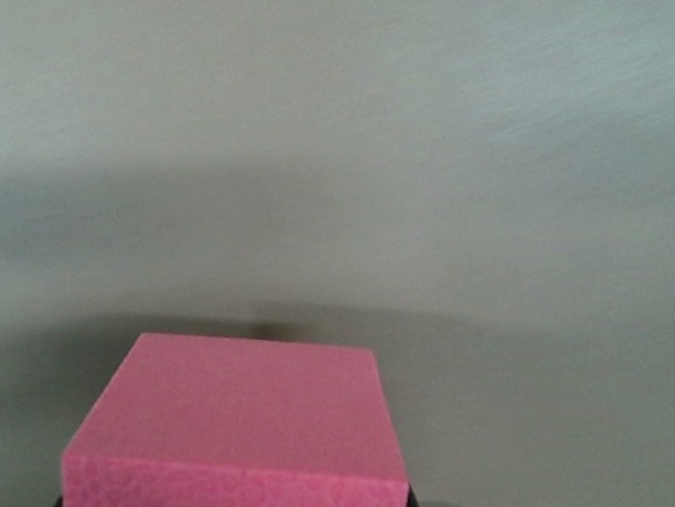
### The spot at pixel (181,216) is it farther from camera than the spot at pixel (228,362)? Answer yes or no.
yes

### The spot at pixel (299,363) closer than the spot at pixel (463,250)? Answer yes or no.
yes

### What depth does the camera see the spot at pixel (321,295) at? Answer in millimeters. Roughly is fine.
211 mm

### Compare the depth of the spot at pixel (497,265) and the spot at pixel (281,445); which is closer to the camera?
the spot at pixel (281,445)

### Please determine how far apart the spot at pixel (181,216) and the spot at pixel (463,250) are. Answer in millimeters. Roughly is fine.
91 mm

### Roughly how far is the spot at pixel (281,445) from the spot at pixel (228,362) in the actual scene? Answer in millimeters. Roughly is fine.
39 mm

